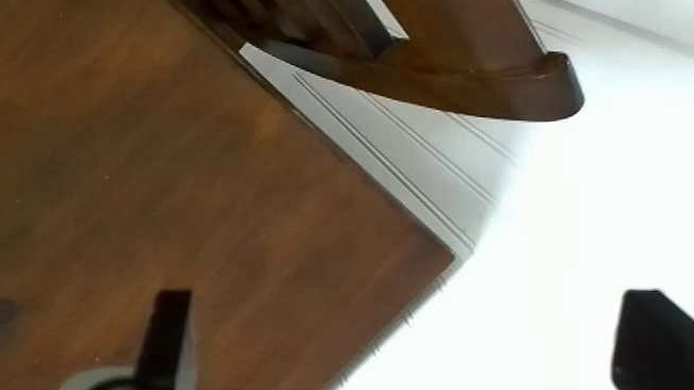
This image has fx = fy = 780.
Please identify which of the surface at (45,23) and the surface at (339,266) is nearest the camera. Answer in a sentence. The surface at (45,23) is nearer.
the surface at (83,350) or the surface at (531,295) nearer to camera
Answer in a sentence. Pretty sure it's the surface at (83,350).
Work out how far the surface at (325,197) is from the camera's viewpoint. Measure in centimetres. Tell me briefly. About 65.8 centimetres.
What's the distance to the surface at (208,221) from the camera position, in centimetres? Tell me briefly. Depth: 62.5 centimetres.
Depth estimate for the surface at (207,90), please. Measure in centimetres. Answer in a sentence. I'd estimate 57.7 centimetres.
